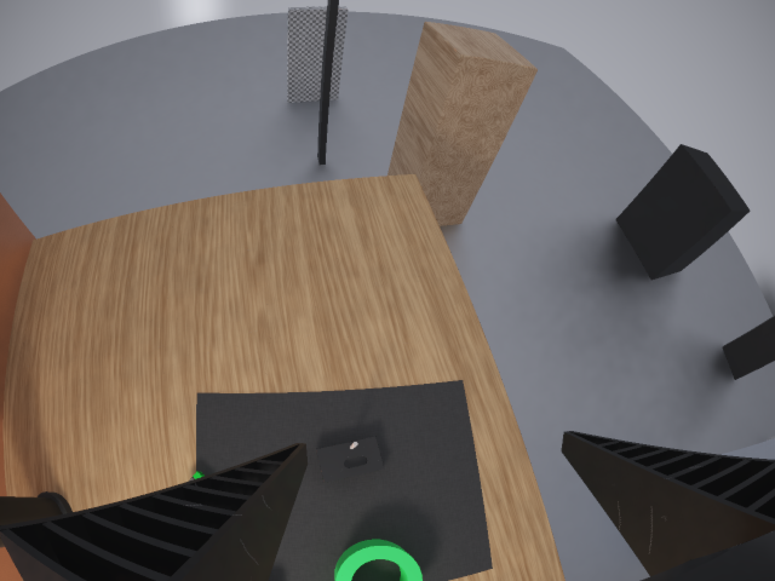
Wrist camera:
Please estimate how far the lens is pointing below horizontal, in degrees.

59 degrees

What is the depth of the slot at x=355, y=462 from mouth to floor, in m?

0.007 metres

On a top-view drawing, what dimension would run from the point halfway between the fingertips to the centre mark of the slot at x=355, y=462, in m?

0.011 metres

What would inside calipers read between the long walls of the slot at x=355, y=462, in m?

0.013 metres

